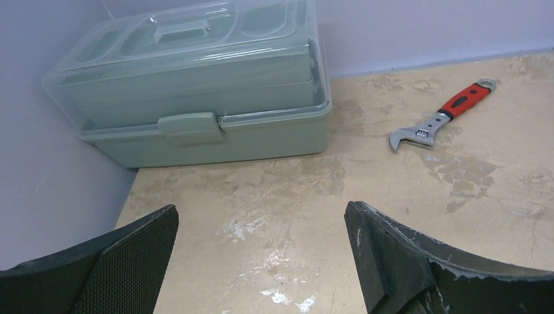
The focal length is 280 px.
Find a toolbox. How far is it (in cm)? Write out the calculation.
Position in the image: (187, 85)
Edge pixels: (51, 96), (326, 73)
Apparent size = √((326 − 51)² + (96 − 73)²) = 276 px
Real size ≈ 40.7 cm
Depth = focal length × real size / apparent size = 280 × 40.7 / 276 = 41.3 cm
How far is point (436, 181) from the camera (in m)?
0.425
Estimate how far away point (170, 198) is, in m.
0.493
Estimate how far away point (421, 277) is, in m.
0.074
